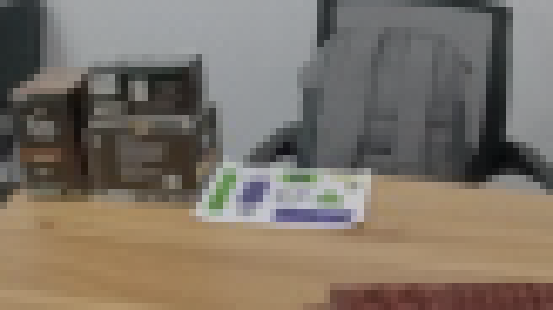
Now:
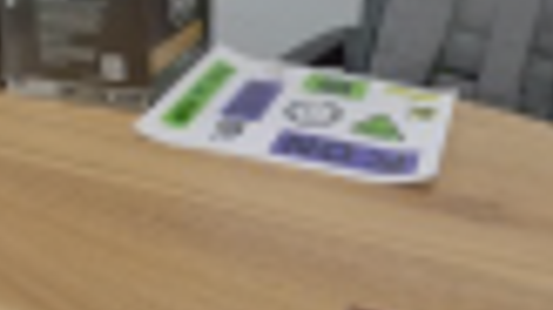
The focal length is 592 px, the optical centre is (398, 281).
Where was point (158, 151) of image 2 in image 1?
[209, 226]
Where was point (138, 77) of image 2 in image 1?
[188, 185]
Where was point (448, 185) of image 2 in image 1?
[371, 224]
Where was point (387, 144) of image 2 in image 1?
[335, 207]
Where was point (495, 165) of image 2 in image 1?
[398, 210]
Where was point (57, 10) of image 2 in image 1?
[132, 147]
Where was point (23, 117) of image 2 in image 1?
[114, 214]
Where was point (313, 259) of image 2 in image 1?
[309, 268]
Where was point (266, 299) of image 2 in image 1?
[290, 287]
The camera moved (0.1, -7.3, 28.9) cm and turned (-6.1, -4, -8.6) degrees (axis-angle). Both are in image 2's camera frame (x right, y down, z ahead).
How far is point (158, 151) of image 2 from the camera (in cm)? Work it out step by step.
Match in image 1: (209, 226)
Lens distortion: too large to triangulate
Depth by eye ≈ 33.6 cm
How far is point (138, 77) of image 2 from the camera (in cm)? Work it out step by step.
Match in image 1: (188, 185)
Lens distortion: too large to triangulate
Depth by eye ≈ 35.0 cm
